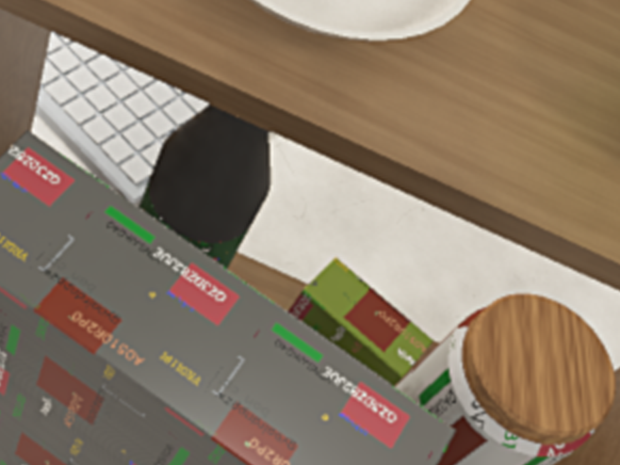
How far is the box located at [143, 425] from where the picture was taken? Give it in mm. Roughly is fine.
~349 millimeters

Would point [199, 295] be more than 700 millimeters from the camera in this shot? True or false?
false

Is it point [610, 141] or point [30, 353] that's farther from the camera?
point [610, 141]

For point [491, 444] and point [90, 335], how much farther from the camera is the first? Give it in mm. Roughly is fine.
~196 millimeters

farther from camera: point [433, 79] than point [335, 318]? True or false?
false

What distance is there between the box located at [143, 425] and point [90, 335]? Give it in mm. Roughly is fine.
~37 millimeters

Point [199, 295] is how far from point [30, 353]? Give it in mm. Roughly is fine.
~61 millimeters

